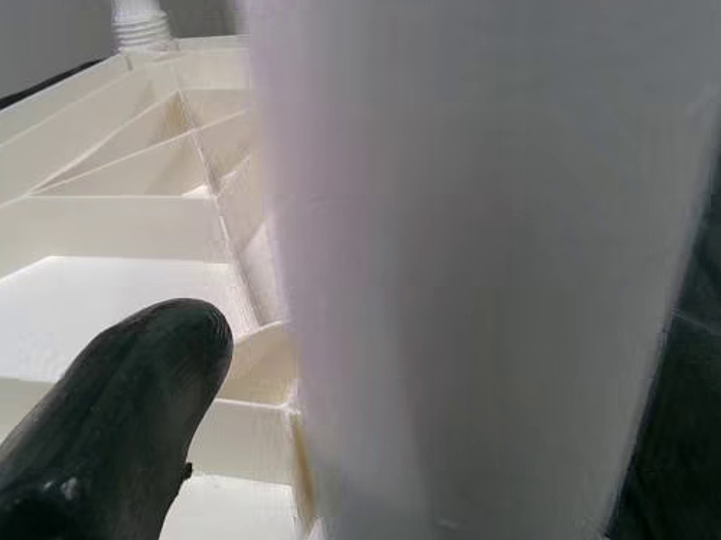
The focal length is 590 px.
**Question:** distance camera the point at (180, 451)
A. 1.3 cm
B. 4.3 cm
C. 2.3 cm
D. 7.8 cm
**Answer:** D

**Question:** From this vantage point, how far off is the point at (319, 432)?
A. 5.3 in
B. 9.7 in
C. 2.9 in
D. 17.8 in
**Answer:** C

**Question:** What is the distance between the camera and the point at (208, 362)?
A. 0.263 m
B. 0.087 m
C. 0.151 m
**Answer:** B

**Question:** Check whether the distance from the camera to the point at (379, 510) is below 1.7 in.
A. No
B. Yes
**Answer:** A

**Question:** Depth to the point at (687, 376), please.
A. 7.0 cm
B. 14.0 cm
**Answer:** A

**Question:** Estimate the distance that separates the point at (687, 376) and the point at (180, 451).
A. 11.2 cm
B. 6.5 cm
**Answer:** B

